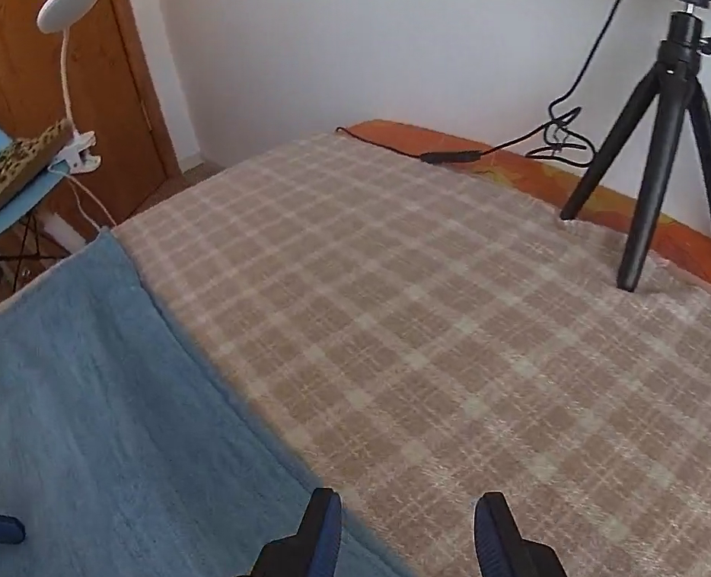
**Question:** How far apart are pixel (x=384, y=246) and pixel (x=530, y=570) in real space, point to point in centimetres? A rough figure will do. Digits only.
**Answer:** 31

**Question:** In the actual world, pixel (x=616, y=10) is how far from pixel (x=541, y=477) in centimetres? A rough figure will do. Digits only.
**Answer:** 38

**Question:** Tell me the distance between the camera and pixel (x=384, y=246). In centimetres, please. A rough figure will do. Digits only.
**Answer:** 37

